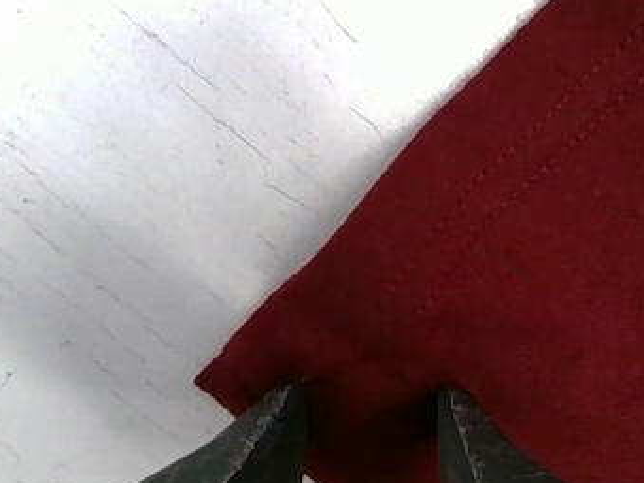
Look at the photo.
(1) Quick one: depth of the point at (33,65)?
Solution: 14.5 cm.
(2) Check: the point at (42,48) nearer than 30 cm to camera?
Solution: Yes.
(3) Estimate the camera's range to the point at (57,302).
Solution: 15.5 cm.
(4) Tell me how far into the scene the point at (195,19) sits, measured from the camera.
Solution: 14.0 cm.
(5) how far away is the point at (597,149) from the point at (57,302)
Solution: 11.0 cm.
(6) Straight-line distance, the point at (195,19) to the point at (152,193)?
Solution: 3.3 cm.
